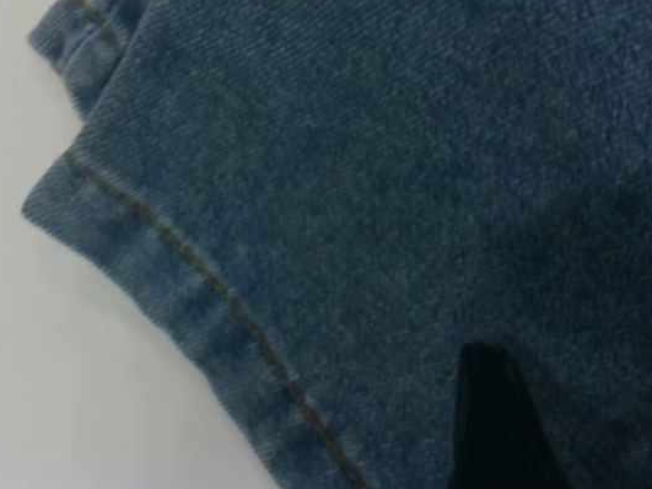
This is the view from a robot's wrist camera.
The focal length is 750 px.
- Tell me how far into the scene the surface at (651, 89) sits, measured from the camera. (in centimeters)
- 11.7cm
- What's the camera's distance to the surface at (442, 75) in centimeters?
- 13.2cm
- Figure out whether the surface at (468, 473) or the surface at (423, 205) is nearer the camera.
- the surface at (468, 473)
